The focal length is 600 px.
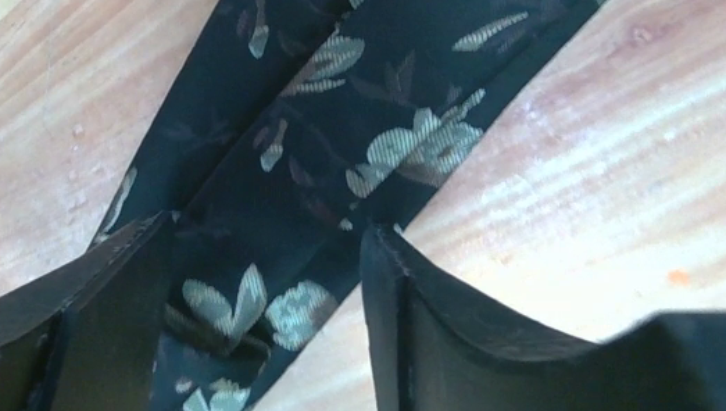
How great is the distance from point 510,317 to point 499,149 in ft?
0.24

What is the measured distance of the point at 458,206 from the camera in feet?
0.52

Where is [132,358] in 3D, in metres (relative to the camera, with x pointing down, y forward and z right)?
(0.033, 0.127, -0.050)

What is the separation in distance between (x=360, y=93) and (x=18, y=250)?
4.26 inches

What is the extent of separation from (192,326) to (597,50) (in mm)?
121

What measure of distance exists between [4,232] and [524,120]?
5.64 inches

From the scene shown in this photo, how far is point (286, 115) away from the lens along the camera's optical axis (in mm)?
137

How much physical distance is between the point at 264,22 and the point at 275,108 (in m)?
0.02

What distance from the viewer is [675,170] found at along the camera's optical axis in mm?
155

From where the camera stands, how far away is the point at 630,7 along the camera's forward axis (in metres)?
0.14

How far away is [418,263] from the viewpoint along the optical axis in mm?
115

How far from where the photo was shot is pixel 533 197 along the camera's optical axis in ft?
0.52

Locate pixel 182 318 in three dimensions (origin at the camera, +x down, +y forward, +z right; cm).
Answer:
(3.0, 15.6, -4.8)

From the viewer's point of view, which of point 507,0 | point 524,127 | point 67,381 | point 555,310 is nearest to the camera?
point 67,381

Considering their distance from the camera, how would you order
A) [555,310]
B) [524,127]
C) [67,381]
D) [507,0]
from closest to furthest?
1. [67,381]
2. [507,0]
3. [524,127]
4. [555,310]

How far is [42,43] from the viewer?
0.14 meters

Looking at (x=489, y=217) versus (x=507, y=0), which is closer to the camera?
(x=507, y=0)

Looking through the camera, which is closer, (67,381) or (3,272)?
(67,381)

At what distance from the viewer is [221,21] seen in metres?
0.13

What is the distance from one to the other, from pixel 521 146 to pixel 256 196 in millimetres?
66

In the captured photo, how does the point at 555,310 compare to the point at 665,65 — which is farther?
the point at 555,310

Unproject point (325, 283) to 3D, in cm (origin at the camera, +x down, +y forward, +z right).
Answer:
(2.0, 15.9, -1.0)

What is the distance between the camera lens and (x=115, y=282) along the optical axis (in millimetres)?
114
